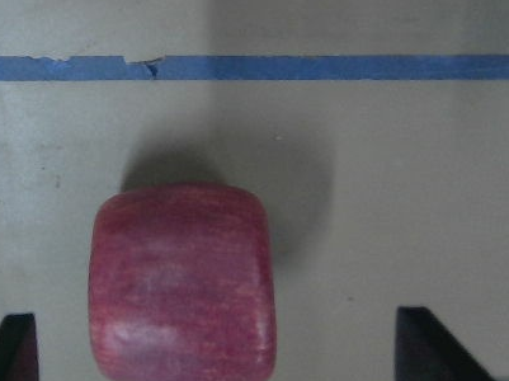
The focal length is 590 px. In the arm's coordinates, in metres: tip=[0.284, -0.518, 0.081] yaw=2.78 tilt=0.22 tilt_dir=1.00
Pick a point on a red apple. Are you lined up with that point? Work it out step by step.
Red apple: pixel (182, 285)
Going straight down, the gripper lands at: (209, 245)
Offset right in the image ≈ -0.009 m
Offset up in the image ≈ -0.010 m
Image right, in the arm's axes = (cos(yaw), sin(yaw)) = (cos(2.78), sin(2.78)) = (-0.935, 0.354)
Image up, in the arm's axes = (-sin(yaw), cos(yaw)) = (-0.354, -0.935)
Move = offset right * image right + offset up * image up = -0.009 * (-0.935, 0.354) + (-0.010) * (-0.354, -0.935) = (0.012, 0.006) m
Target = tip + move = (0.284, -0.518) + (0.012, 0.006) = (0.296, -0.512) m
Distance to move = sqrt(0.012^2 + 0.006^2) = 0.013 m
Lined up (within 0.02 m)? 0.013 < 0.02, so yes
